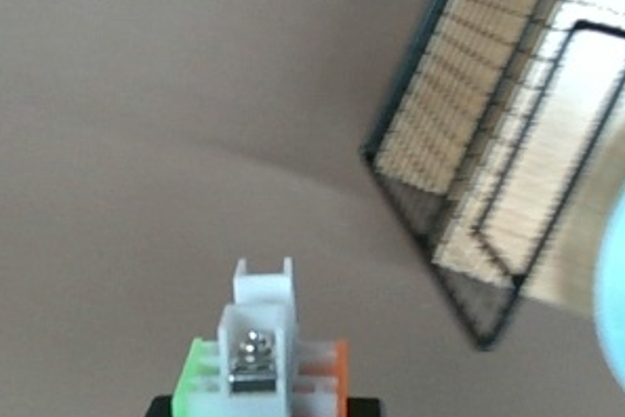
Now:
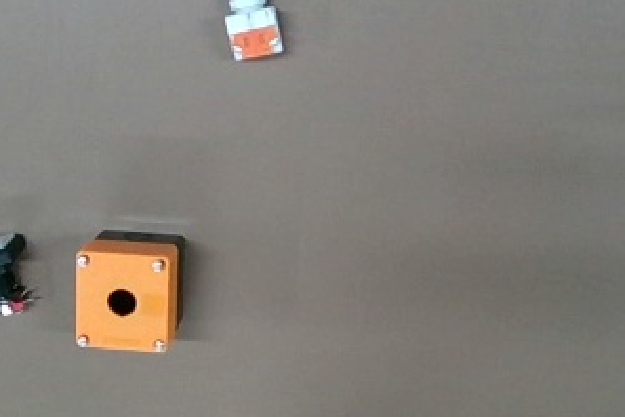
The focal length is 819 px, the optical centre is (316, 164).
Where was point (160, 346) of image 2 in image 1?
out of view
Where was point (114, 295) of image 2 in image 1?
out of view
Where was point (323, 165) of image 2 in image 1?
out of view
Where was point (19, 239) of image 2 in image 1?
out of view
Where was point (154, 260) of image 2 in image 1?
out of view
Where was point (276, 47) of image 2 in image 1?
out of view
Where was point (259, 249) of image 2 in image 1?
out of view
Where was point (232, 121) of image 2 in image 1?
out of view
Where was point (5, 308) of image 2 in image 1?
out of view
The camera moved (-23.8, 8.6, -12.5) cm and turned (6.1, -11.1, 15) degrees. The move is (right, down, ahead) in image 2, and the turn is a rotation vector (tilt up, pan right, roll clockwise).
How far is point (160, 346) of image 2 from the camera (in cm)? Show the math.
In image 1: out of view, so can't triangulate
Depth ≈ 62.5 cm
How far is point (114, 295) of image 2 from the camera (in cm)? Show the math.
In image 1: out of view, so can't triangulate
Depth ≈ 62.2 cm
